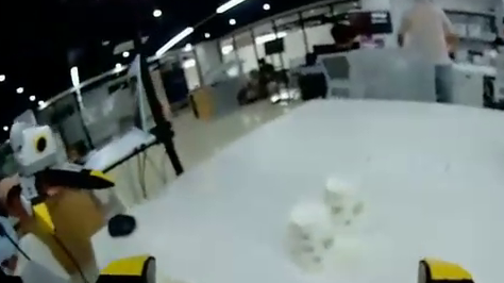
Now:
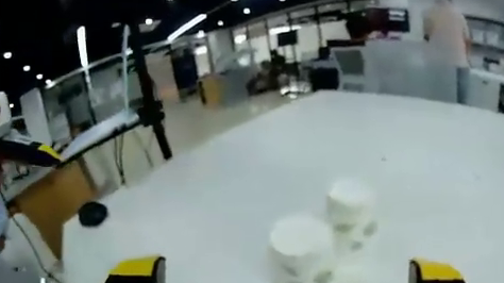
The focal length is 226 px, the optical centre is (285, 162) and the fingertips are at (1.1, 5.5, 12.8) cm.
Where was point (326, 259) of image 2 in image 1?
[327, 230]
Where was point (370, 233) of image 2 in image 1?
[358, 212]
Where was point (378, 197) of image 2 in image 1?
[365, 188]
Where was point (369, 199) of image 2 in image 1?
[359, 190]
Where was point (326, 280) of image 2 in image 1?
[328, 246]
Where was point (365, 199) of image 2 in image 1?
[355, 191]
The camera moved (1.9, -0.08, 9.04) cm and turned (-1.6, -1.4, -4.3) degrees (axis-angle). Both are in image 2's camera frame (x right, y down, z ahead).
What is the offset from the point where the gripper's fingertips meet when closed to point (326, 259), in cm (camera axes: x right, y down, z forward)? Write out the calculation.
Same point in image 1: (327, 230)
Lens distortion: too large to triangulate
Depth ~ 16.6 cm
Right of the camera ~ 3.3 cm
Down from the camera ~ 7.7 cm
Offset = (right, down, depth) - fingertips = (3.3, 7.7, 16.6) - (1.1, 5.5, 12.8) = (2.2, 2.2, 3.8) cm
Between the fingers? no
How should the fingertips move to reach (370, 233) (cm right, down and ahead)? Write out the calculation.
Same point in image 1: (358, 212)
Lens distortion: small
With the camera's turn undone = (358, 212) rotated by (1.6, 1.4, 4.3) degrees = (360, 211)
Disparity in y = 211 - 233 = -22 px
Pixels from centre = 211 - 162 = 49 px
Depth = (focal length * move down - pixels from centre * move ahead) / disparity = (226 * (-0.08) - 49 * 9.04) / (-22) = (-18.08 - 442.96) / (-22) = -461.04 / (-22) = 21.0 cm
Right of the camera ~ 8.7 cm
Down from the camera ~ 7.2 cm
Offset = (right, down, depth) - fingertips = (8.7, 7.2, 21.0) - (1.1, 5.5, 12.8) = (7.6, 1.7, 8.2) cm
Between the fingers? no
